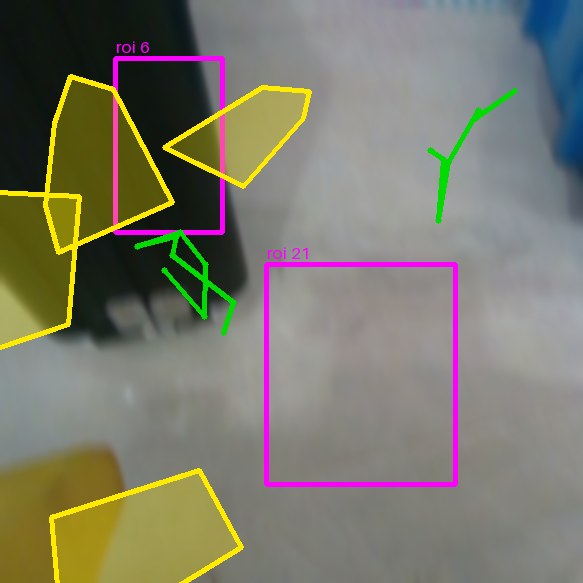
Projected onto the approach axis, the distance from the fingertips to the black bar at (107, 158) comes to 37 millimeters.
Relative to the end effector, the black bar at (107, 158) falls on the left.
